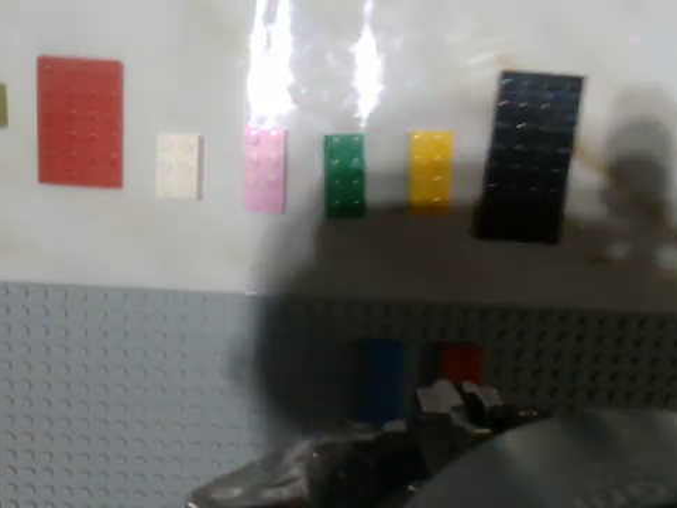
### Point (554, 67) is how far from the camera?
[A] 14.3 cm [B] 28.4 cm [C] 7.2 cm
B

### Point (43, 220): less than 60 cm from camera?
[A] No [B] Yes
B

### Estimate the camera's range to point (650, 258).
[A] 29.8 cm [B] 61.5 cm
A

